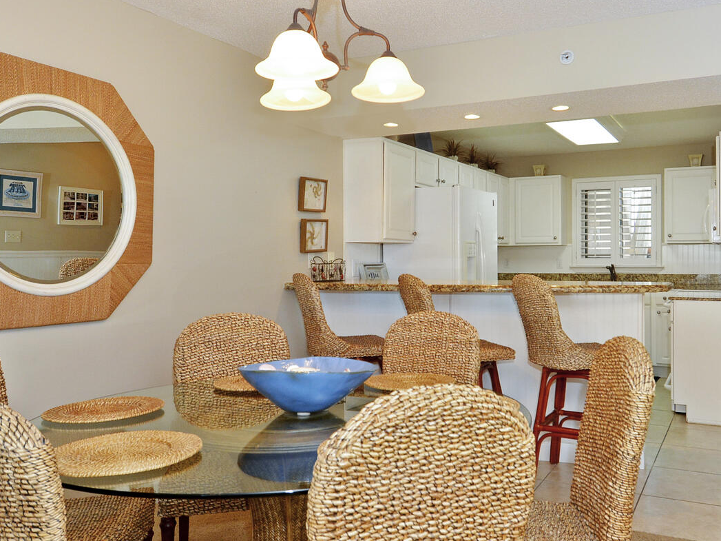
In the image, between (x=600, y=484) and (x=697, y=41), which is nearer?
(x=600, y=484)

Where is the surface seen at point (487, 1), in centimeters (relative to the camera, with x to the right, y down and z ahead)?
(60, -126, 314)

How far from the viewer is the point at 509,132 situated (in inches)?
246

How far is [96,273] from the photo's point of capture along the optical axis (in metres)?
3.08

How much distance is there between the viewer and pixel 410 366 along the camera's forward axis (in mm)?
2650

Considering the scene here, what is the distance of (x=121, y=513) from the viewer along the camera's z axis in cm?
198

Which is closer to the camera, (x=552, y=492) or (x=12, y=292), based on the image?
(x=12, y=292)

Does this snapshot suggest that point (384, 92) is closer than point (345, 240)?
Yes

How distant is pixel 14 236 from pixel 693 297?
4.10 meters

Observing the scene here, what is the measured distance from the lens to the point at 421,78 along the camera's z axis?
3904 mm

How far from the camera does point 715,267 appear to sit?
6440 millimetres

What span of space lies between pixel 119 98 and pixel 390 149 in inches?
85.6

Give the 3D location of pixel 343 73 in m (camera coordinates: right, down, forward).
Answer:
(-0.10, -1.22, 4.22)

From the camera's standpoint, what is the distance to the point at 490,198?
5.87m

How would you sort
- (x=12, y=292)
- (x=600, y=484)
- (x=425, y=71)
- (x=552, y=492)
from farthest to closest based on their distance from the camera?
(x=425, y=71) > (x=552, y=492) > (x=12, y=292) > (x=600, y=484)

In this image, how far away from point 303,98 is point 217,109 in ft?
5.34

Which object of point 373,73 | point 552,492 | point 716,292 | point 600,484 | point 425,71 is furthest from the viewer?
point 716,292

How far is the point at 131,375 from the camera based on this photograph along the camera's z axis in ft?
10.8

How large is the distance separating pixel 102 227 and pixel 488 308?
2.15 m

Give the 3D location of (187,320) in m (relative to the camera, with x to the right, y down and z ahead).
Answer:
(-0.88, 0.26, 3.60)

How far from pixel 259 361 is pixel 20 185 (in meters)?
1.17

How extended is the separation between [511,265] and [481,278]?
211 cm

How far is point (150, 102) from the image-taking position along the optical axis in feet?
11.1
